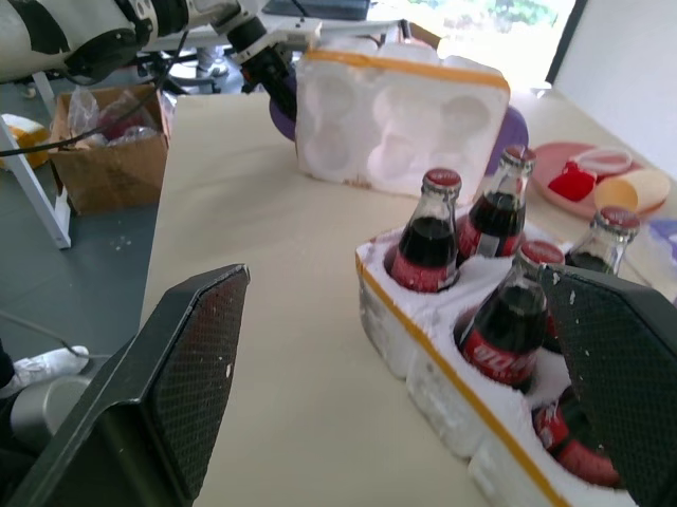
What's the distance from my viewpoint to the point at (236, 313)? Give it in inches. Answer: 3.6
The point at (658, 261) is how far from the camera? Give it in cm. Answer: 48.4
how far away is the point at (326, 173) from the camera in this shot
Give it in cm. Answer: 57.9
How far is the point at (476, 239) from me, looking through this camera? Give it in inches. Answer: 14.5
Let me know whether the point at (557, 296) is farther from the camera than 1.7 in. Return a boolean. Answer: true
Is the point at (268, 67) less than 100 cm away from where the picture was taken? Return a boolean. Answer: true
